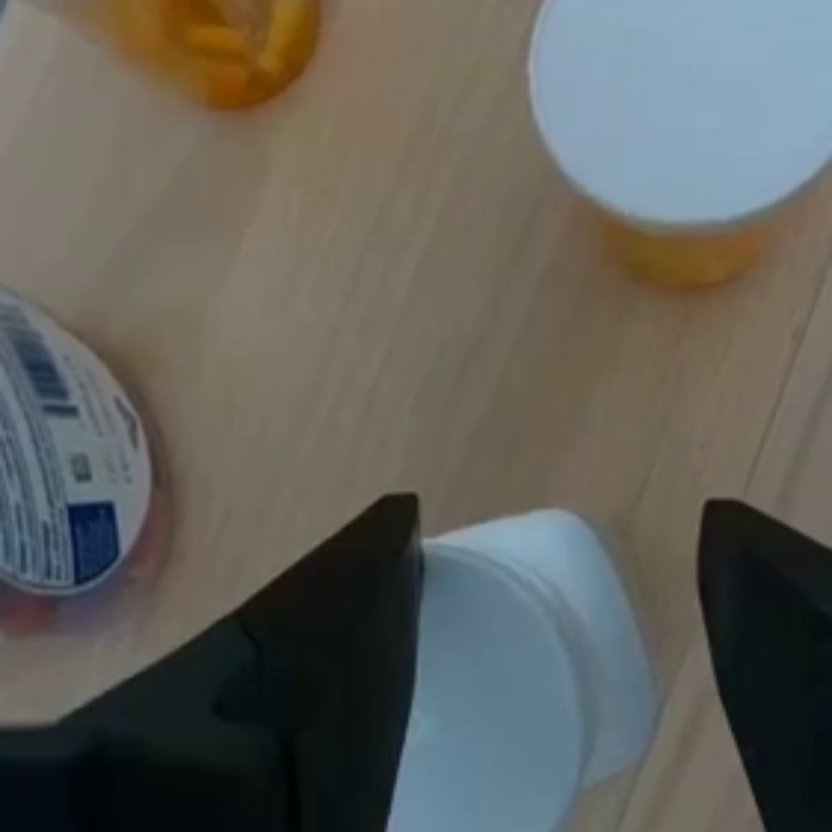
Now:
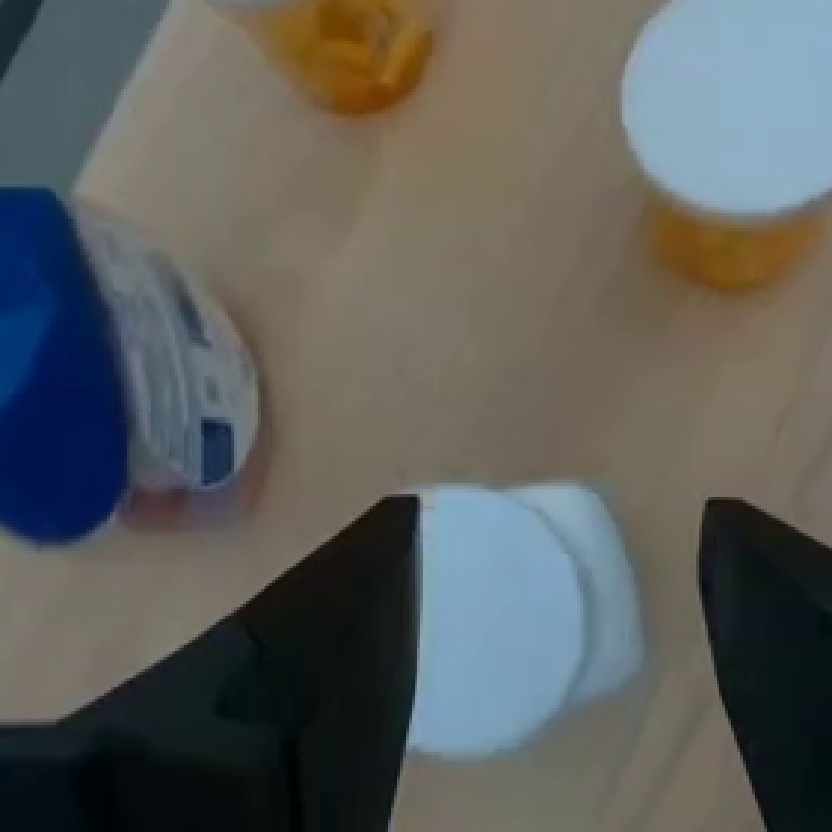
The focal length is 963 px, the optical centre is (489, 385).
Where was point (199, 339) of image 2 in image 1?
[58, 406]
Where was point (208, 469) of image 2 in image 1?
[82, 565]
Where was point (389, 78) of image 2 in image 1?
[269, 62]
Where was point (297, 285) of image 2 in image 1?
[187, 318]
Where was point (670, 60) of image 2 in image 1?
[587, 29]
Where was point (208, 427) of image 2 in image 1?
[78, 513]
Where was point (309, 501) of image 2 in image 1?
[223, 571]
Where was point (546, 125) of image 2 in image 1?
[460, 106]
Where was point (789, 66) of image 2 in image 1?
[738, 25]
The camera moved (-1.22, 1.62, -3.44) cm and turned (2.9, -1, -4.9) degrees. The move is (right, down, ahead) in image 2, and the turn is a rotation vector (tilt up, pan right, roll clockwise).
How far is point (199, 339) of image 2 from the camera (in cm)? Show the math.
In image 1: (58, 406)
Lens distortion: small
Corrected for the turn = (58, 406) rotated by (-2.9, 1, 4.9) degrees = (75, 418)
Shift in x = 75 - 199 = -124 px
Pixels from centre = 75 - 489 = -414 px
Depth = (focal length * move right - pixels from centre * move ahead) / shift = (963 * (-1.22) - (-414) * (-3.44)) / (-124) = (-1174.86 - 1424.16) / (-124) = -2599.02 / (-124) = 21.0 cm
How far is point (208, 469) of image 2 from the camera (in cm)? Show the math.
In image 1: (82, 565)
Lens distortion: small
Corrected for the turn = (82, 565) rotated by (-2.9, 1, 4.9) degrees = (82, 579)
Shift in x = 82 - 208 = -126 px
Pixels from centre = 82 - 489 = -407 px
Depth = (focal length * move right - pixels from centre * move ahead) / shift = (963 * (-1.22) - (-407) * (-3.44)) / (-126) = (-1174.86 - 1400.08) / (-126) = -2574.94 / (-126) = 20.4 cm
